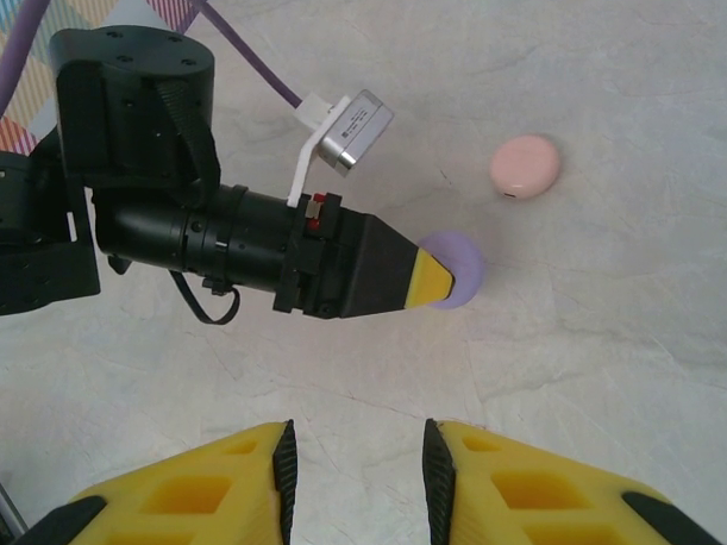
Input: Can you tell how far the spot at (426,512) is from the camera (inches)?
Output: 11.5 in
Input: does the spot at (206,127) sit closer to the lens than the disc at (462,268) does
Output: yes
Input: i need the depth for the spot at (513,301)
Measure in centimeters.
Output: 32.3 cm
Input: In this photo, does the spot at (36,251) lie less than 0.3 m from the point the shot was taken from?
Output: yes
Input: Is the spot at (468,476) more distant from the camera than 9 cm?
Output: no
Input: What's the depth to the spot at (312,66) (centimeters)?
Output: 52.5 cm
